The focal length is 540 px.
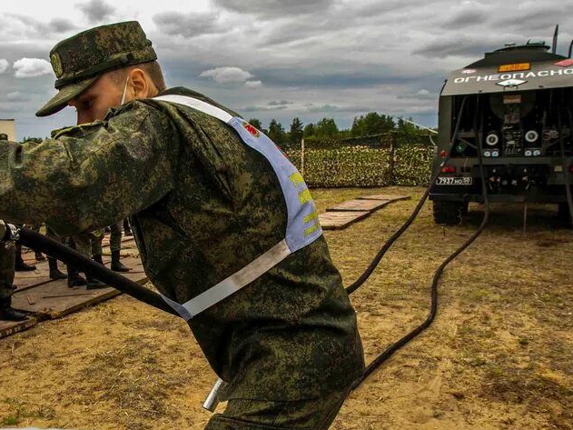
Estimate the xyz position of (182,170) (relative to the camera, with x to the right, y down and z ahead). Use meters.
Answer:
(-0.27, -0.11, 1.36)

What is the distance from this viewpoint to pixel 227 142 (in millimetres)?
1368

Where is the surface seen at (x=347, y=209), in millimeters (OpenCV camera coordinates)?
(1275, -99, 11844)

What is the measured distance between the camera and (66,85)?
1.54 meters

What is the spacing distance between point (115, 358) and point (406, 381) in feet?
7.34

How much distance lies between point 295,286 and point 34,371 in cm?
325

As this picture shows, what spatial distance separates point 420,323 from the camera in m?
4.73

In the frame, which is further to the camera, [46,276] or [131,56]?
[46,276]

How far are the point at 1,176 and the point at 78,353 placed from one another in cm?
358

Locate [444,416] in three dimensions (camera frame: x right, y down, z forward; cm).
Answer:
(93, 120, 323)

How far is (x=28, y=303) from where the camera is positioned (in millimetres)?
5452

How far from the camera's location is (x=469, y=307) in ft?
17.0

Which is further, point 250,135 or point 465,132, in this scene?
point 465,132

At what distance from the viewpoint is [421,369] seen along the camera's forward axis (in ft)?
12.7

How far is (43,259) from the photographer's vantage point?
800cm

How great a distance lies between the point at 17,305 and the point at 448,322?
4.30m

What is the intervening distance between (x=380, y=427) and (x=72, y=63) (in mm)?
2565

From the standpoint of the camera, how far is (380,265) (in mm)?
6886

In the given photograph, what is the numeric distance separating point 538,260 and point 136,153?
22.5ft

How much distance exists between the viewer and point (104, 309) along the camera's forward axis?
17.8ft

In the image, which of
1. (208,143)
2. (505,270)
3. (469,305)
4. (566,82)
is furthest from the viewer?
(566,82)

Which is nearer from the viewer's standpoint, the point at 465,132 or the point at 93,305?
the point at 93,305

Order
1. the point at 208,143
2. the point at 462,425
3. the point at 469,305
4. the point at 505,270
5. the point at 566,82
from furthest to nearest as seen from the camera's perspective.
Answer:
the point at 566,82, the point at 505,270, the point at 469,305, the point at 462,425, the point at 208,143
